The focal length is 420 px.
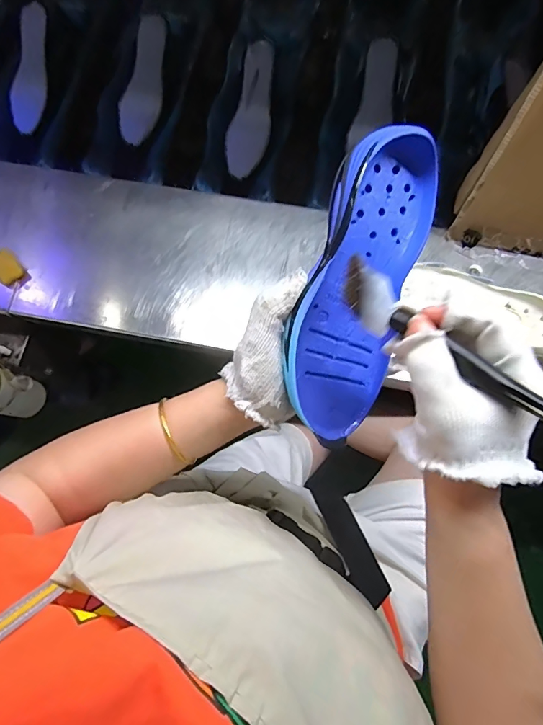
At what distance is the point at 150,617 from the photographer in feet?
0.643

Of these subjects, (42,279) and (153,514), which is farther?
(42,279)

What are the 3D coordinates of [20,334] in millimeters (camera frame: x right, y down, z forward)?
(-395, -44, 664)

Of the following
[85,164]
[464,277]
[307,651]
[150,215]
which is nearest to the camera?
[307,651]

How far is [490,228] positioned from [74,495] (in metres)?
0.585

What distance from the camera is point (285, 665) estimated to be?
19.5cm

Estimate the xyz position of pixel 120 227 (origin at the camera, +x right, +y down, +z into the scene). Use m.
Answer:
(-0.227, -0.203, 0.633)

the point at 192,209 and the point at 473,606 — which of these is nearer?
the point at 473,606

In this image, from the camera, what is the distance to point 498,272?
59.4cm

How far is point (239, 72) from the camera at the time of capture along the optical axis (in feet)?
2.236

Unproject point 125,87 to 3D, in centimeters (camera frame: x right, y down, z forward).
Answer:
(-24.6, -46.3, 71.1)

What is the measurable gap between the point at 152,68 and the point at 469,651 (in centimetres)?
86.3

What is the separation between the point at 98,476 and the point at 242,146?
0.576 meters

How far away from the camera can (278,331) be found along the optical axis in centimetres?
32.0

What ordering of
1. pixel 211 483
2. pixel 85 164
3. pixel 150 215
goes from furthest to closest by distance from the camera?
1. pixel 85 164
2. pixel 150 215
3. pixel 211 483

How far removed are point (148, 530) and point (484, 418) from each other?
205 millimetres

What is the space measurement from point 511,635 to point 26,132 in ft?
3.104

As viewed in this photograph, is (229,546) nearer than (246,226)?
Yes

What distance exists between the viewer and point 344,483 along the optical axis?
64.1 centimetres

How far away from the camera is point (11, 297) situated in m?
0.609

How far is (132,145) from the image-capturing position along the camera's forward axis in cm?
72.2

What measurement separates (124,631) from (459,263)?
59.5 cm

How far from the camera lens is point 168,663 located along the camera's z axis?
17.6 centimetres
